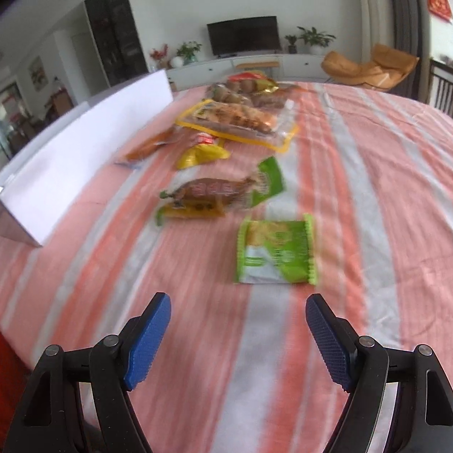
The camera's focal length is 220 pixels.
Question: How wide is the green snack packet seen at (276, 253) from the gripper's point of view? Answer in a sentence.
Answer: My estimate is 5.3 cm.

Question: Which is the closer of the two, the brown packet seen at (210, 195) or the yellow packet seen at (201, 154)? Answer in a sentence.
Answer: Pretty sure it's the brown packet.

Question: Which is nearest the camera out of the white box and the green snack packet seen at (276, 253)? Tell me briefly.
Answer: Going with the green snack packet.

